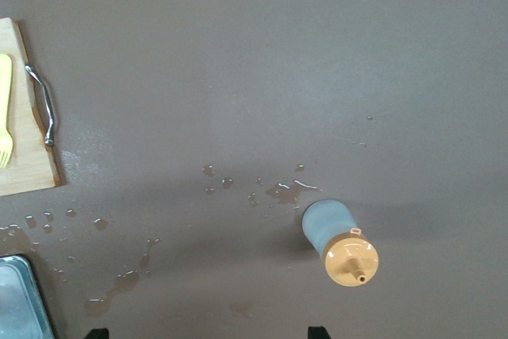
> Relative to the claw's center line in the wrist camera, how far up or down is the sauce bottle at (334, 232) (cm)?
Seen from the wrist camera, the sauce bottle at (334, 232) sits off the gripper axis vertically, at 0.8cm up.
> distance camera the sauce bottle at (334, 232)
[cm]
The camera sees the sauce bottle at (334, 232) at a depth of 38.1cm.
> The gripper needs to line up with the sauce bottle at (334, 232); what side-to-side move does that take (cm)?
To line the gripper up with the sauce bottle at (334, 232), it needs to move 12.9cm to the right.
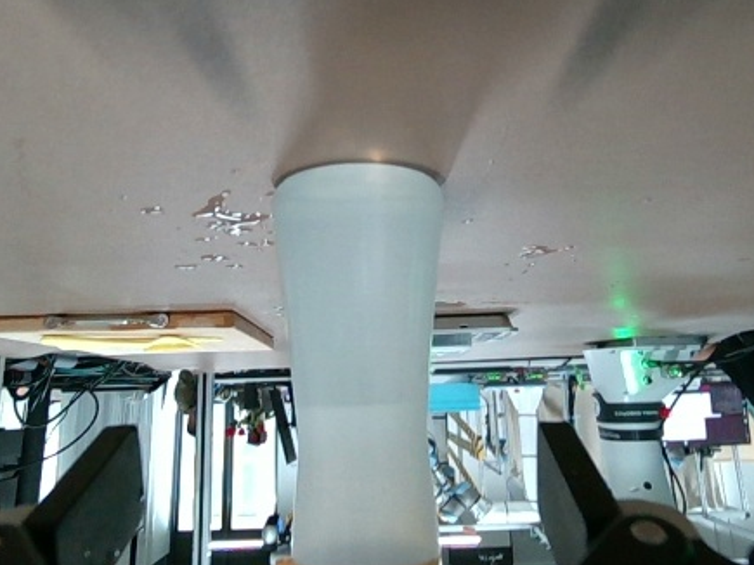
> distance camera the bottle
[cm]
The camera sees the bottle at a depth of 23.5cm.
